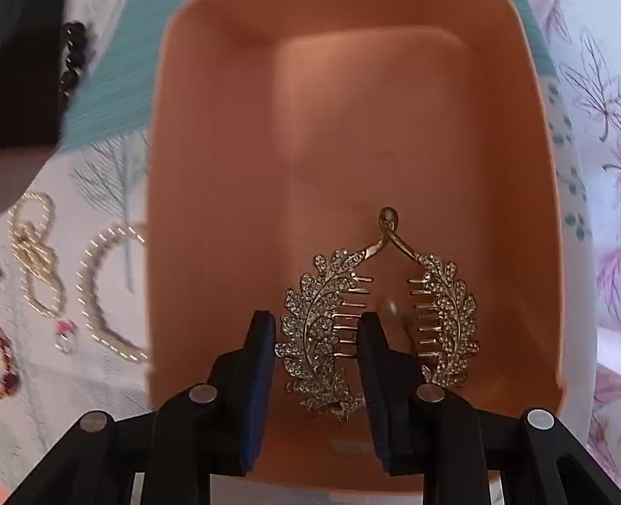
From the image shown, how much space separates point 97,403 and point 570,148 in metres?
0.277

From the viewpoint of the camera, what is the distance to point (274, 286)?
148 millimetres

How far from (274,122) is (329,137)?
0.025m

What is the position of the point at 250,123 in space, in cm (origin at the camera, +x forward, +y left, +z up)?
(15.2, 2.6, 5.6)

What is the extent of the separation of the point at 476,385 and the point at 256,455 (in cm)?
9.4

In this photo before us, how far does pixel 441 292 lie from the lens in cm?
13.0

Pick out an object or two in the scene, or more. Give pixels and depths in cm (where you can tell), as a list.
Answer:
- gold rhinestone leaf hair comb (443,310): 12.9 cm
- orange tray (359,76): 14.2 cm
- watch (17,52)
- ring (65,334)

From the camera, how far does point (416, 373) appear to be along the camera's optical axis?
0.291ft

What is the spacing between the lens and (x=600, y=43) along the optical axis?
0.602ft

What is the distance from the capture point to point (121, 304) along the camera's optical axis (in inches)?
6.79

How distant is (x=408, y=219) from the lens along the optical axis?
136mm

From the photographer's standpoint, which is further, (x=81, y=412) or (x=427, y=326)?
(x=81, y=412)

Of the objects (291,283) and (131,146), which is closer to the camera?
(291,283)

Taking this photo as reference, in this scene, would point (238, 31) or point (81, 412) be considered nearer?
point (238, 31)

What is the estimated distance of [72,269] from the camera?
7.21 inches

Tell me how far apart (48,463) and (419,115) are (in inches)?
6.37

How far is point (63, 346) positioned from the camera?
186mm

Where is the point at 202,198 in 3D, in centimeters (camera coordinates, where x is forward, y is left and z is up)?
(14.0, 4.3, 2.1)
